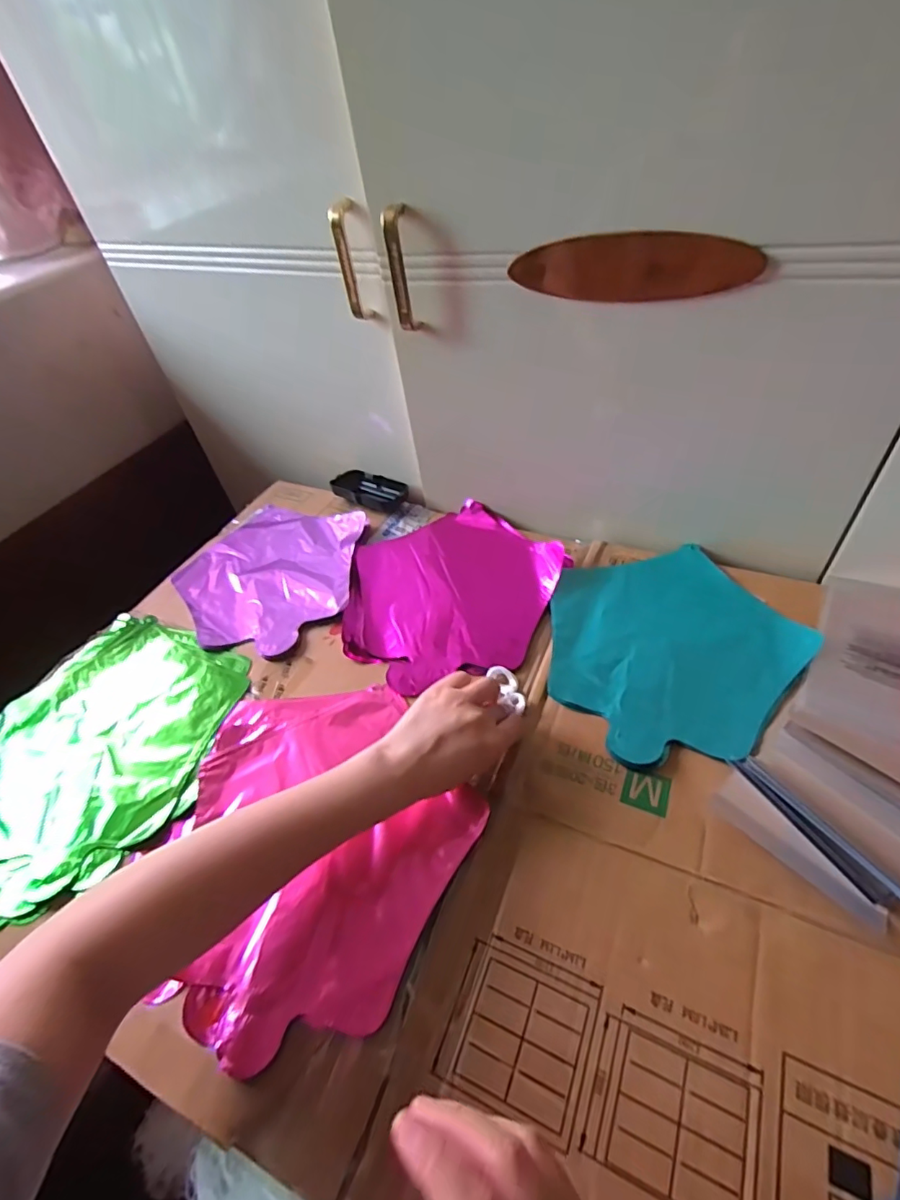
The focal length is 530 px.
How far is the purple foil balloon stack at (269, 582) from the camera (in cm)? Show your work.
Opposite edges: (196, 637), (365, 514)
Physical span: about 25.0 cm
Span in pixels = sqrt((365 - 196)^2 + (637 - 514)^2) = 209 px
Depth = focal length * physical span / span in pixels = 530 * 25.0 / 209 = 63.4 cm
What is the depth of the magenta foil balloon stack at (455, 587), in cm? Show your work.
Opposite edges: (351, 564), (570, 564)
Physical span: about 23.8 cm
Span in pixels = 570 - 351 = 219 px
Depth = focal length * physical span / span in pixels = 530 * 23.8 / 219 = 57.6 cm
